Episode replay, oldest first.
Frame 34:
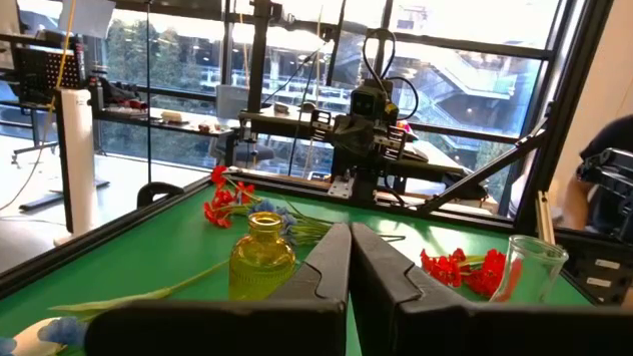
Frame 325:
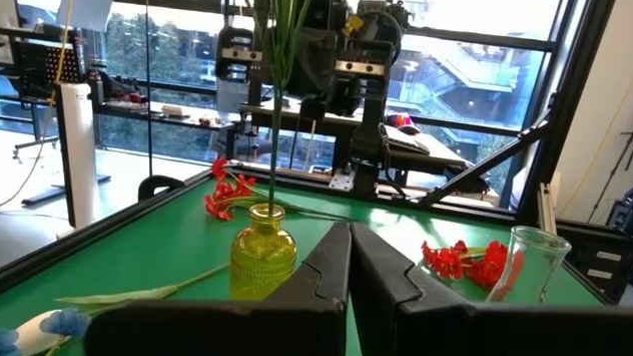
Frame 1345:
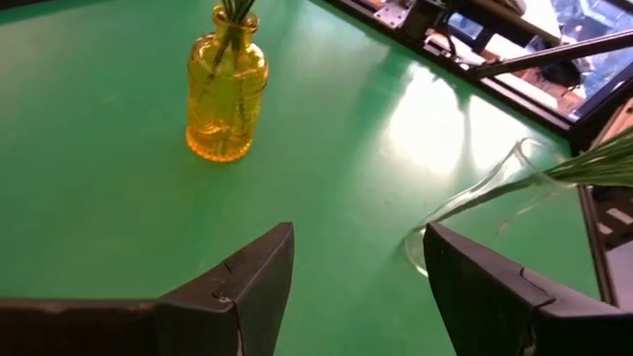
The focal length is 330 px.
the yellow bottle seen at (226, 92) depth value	272 millimeters
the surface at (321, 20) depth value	612 millimeters
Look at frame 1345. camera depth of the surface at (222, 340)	60 millimeters
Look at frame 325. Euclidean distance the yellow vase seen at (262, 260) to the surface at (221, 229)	281 millimeters
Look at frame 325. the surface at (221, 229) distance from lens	565 millimeters
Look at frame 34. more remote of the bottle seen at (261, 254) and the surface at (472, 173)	the surface at (472, 173)
